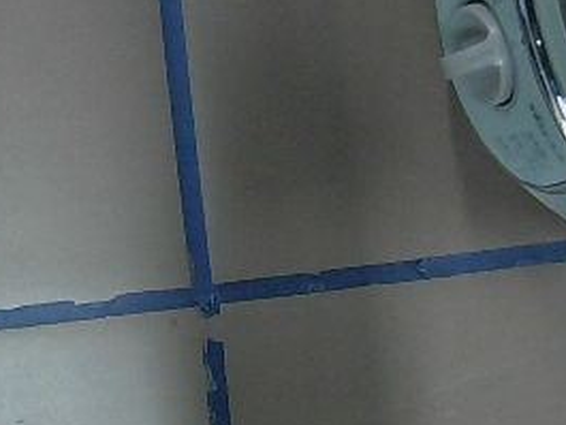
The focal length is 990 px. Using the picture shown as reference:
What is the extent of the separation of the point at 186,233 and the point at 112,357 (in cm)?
6.9

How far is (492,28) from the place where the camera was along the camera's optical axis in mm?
382

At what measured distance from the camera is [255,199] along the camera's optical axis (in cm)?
46.8

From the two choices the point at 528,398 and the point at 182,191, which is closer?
the point at 182,191

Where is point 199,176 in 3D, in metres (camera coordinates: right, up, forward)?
(-0.039, 0.017, 0.464)

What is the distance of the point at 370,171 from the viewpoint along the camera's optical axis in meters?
0.476

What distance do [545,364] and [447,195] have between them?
9.6cm

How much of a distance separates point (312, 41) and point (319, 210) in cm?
7.7

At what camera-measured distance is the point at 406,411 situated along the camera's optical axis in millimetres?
485

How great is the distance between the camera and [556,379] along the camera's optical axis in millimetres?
495

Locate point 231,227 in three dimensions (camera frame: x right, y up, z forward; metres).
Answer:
(-0.024, -0.007, 0.467)

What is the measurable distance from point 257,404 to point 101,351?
80 mm

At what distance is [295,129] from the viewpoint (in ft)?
1.540

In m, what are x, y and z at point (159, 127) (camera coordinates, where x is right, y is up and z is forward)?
(-0.057, 0.039, 0.460)

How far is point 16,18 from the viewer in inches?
17.61

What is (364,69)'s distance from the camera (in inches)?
18.61

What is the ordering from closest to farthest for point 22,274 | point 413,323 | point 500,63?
point 500,63, point 22,274, point 413,323

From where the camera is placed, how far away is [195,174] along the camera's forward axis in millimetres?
463

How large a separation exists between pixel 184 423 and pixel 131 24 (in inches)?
7.42

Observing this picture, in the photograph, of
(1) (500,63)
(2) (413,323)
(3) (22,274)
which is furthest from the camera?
(2) (413,323)

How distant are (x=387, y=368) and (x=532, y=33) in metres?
0.183

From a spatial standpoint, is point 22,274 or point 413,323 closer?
point 22,274

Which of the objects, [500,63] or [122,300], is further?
[122,300]
